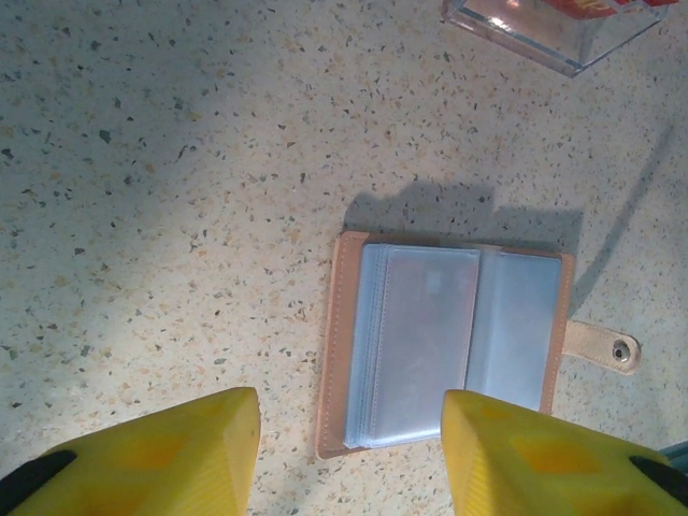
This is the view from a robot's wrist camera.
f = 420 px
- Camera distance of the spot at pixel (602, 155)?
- Roughly 271 millimetres.
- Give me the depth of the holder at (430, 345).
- Roughly 203 millimetres.
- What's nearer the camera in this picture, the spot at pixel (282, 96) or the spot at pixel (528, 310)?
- The spot at pixel (282, 96).
